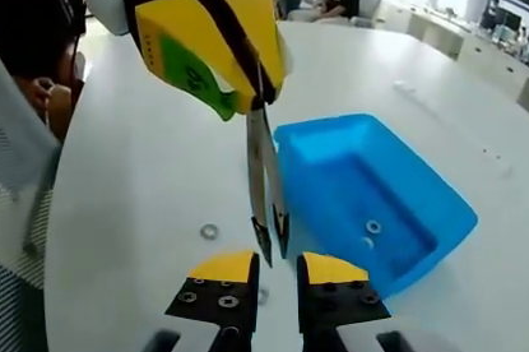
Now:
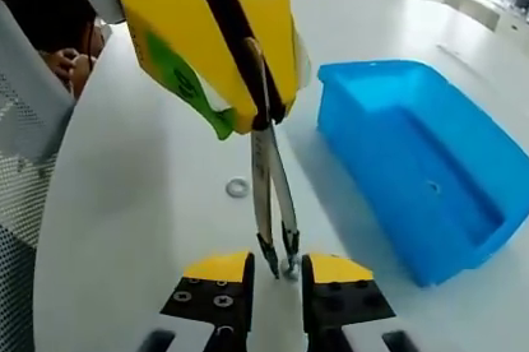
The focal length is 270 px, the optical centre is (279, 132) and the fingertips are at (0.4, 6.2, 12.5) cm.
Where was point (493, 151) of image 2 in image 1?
[429, 193]
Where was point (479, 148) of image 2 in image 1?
[417, 190]
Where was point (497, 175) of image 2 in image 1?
[432, 212]
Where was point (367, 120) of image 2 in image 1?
[317, 172]
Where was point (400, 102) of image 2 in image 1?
[350, 149]
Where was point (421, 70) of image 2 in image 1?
[368, 122]
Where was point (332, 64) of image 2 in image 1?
[286, 125]
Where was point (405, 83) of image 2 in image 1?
[354, 134]
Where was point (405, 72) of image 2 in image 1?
[353, 124]
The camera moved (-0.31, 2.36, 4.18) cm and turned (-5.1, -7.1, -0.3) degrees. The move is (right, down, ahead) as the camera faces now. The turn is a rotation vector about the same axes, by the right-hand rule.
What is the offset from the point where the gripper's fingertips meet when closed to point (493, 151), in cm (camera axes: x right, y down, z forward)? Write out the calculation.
Match in image 1: (429, 193)
Lens distortion: too large to triangulate
Depth by eye ≈ 16.6 cm
Right of the camera ≈ 17.2 cm
Down from the camera ≈ 1.5 cm
Offset = (right, down, depth) - fingertips = (17.2, 1.5, 16.6) - (0.4, 6.2, 12.5) = (16.8, -4.7, 4.1) cm
Between the fingers? no
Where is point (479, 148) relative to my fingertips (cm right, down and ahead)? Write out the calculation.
Match in image 1: (417, 190)
Lens distortion: too large to triangulate
Depth by eye ≈ 17.8 cm
Right of the camera ≈ 16.5 cm
Down from the camera ≈ 1.3 cm
Offset = (right, down, depth) - fingertips = (16.5, 1.3, 17.8) - (0.4, 6.2, 12.5) = (16.1, -4.9, 5.3) cm
Between the fingers? no
